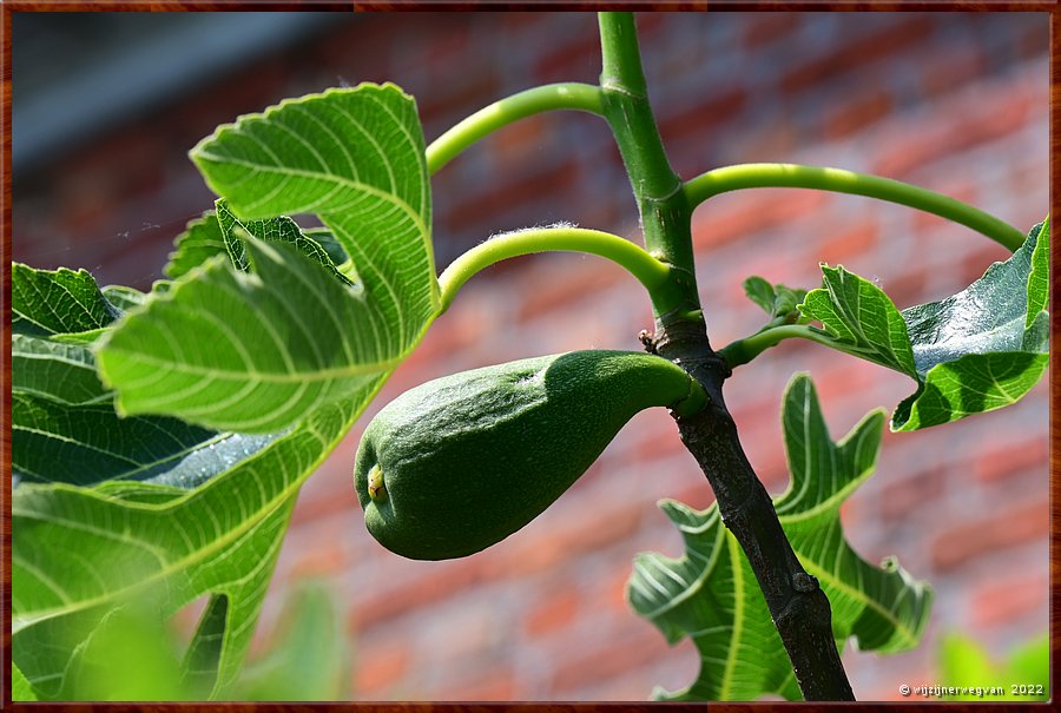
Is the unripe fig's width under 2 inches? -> yes
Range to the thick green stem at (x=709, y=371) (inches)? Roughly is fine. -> ~14 inches
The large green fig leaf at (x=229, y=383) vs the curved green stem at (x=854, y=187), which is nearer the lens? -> the large green fig leaf
